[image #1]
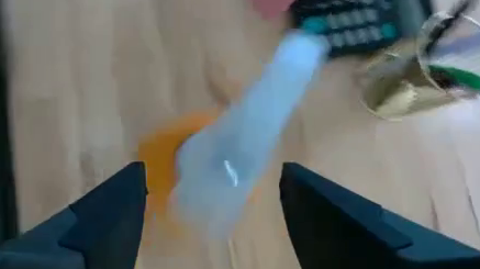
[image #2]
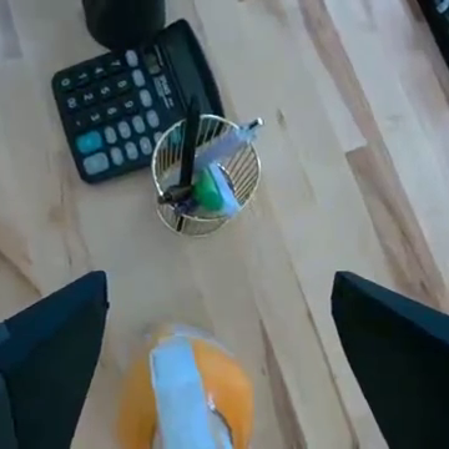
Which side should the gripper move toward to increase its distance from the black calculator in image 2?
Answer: Right.
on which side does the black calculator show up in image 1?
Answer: Right.
